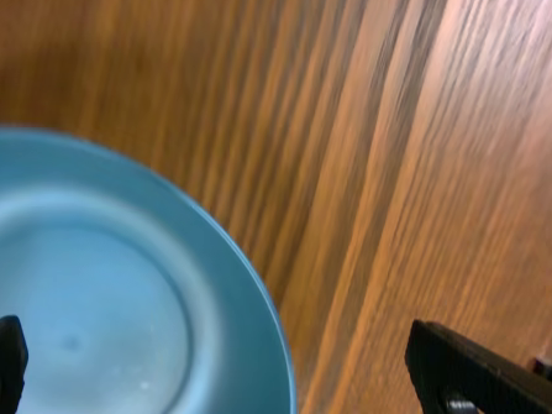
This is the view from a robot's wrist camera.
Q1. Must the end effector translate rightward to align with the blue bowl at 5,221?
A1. No

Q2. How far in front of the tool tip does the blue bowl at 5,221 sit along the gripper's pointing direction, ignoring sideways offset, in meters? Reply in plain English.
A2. For the fingertips to be even with the blue bowl at 5,221, the arm must advance 0.083 m.

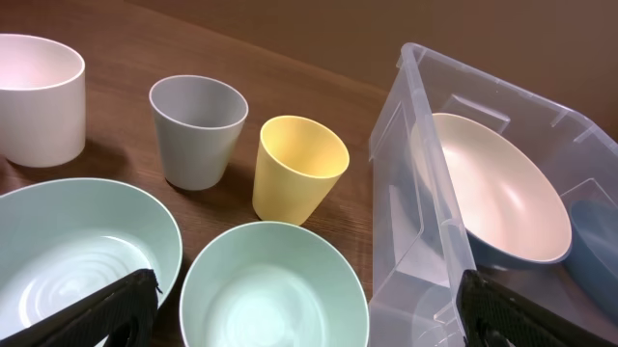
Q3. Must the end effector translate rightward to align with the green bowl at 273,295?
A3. No

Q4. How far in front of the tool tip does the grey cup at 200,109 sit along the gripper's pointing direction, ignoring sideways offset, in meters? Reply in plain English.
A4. For the fingertips to be even with the grey cup at 200,109, the arm must advance 0.220 m.

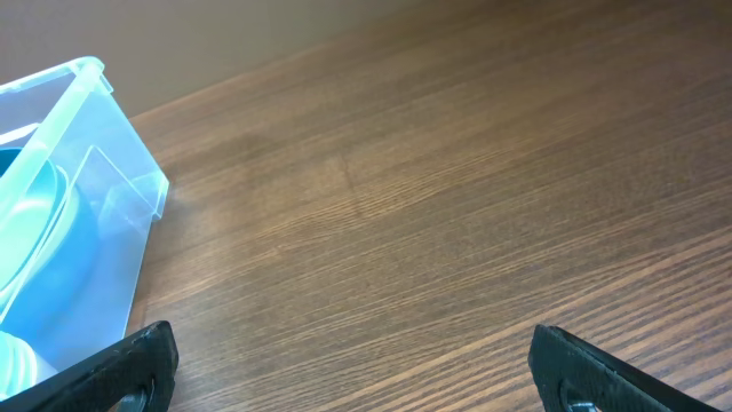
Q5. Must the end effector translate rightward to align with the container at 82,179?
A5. No

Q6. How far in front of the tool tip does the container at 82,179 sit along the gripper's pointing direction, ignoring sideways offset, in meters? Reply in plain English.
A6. For the fingertips to be even with the container at 82,179, the arm must advance 0.184 m.

